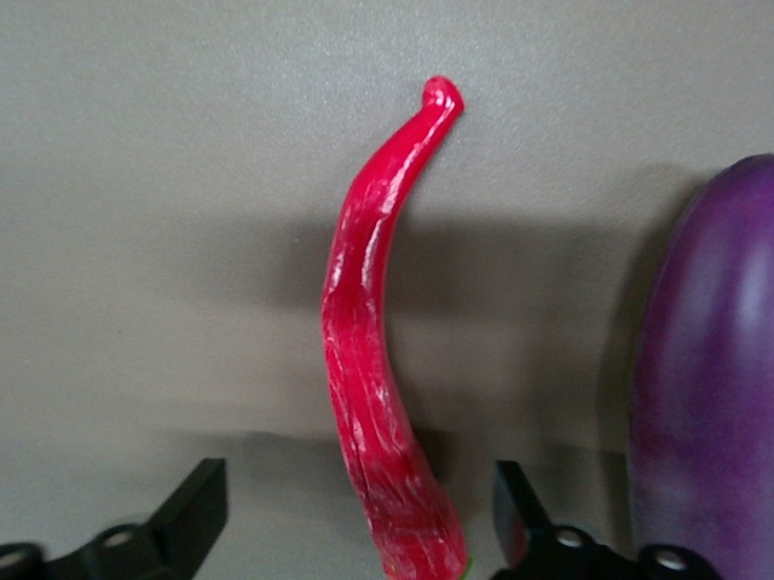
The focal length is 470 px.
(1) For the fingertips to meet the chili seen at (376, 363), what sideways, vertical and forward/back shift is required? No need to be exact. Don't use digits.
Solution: right: one centimetre / up: four centimetres / back: two centimetres
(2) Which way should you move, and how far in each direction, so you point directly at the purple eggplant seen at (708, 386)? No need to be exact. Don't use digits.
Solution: right: nine centimetres / up: four centimetres
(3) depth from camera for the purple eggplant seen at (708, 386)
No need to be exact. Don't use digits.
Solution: twelve centimetres
